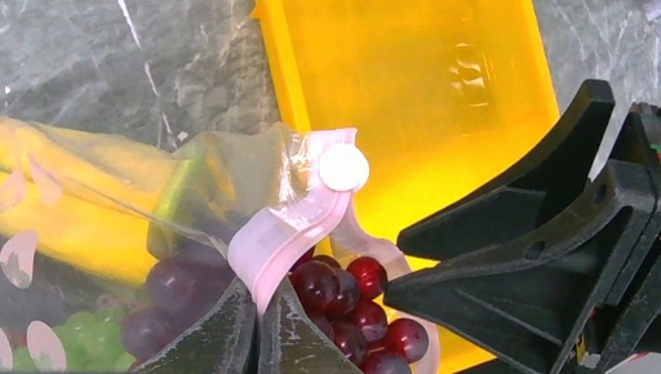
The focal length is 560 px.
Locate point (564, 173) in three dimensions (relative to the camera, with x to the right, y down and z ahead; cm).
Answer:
(10.1, -0.5, 24.9)

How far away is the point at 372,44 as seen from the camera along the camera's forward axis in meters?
0.508

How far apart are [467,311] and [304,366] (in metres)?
0.172

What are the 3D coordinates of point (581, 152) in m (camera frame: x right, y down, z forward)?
(0.105, -0.014, 0.243)

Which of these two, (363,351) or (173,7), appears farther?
(173,7)

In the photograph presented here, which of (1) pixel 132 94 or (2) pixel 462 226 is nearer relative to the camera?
(2) pixel 462 226

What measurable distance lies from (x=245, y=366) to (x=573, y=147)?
0.201 m

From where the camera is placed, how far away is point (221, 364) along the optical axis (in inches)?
3.22

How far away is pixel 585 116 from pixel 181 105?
29.9cm

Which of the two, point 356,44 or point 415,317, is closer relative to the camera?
point 415,317

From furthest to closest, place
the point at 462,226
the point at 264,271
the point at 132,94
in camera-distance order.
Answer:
the point at 132,94
the point at 462,226
the point at 264,271

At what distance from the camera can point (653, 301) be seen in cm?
20.7

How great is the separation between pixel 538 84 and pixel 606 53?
179 mm

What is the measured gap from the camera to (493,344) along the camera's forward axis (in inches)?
9.42

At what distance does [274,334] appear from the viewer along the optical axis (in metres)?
0.095

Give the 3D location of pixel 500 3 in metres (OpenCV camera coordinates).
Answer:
(0.153, -0.167, 0.527)

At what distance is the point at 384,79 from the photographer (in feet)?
1.666

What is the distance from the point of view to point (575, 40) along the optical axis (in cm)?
61.3

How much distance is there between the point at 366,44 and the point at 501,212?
0.282 metres

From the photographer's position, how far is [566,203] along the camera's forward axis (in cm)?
25.5

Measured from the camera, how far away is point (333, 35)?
0.493m

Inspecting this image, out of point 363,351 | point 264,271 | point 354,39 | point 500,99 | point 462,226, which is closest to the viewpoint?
point 264,271

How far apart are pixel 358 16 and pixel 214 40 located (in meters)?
0.134
